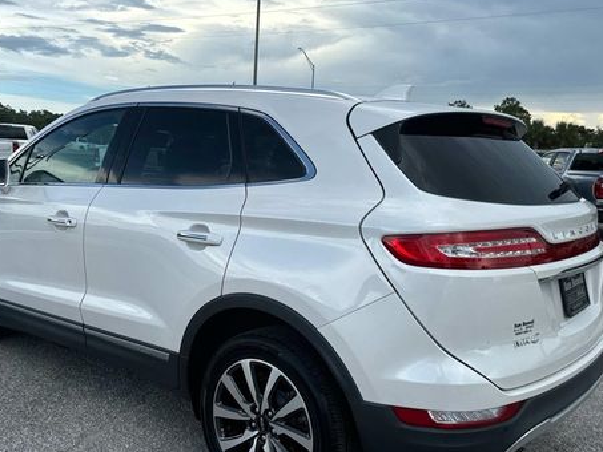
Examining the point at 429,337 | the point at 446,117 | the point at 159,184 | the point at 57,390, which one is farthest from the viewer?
the point at 57,390

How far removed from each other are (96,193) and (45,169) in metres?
0.68

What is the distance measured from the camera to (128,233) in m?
3.07

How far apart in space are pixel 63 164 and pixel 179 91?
3.26 ft

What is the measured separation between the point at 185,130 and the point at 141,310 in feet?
3.07

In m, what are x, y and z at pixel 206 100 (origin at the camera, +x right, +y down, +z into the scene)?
(-0.47, -0.62, 3.06)

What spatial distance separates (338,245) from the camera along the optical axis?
7.68 feet

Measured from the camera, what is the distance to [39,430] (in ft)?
10.6

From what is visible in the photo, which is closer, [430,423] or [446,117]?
[430,423]

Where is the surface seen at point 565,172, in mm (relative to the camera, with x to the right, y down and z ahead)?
(5303, -1079, 12620)

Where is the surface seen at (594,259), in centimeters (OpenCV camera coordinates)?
(131, 15, 280)

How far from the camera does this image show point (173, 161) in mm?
3103

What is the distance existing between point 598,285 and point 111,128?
2.68 meters

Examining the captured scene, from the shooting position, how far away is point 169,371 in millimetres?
2946

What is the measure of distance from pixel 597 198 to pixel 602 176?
410mm

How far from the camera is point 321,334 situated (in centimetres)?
233

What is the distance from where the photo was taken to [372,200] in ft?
7.65

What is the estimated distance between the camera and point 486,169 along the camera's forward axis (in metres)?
2.56

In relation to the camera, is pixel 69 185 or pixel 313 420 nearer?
pixel 313 420

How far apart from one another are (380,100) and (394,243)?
2.72 ft

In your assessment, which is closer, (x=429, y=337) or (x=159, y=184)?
(x=429, y=337)

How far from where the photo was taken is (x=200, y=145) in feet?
9.88

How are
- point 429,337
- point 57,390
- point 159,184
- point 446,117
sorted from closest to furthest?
point 429,337
point 446,117
point 159,184
point 57,390
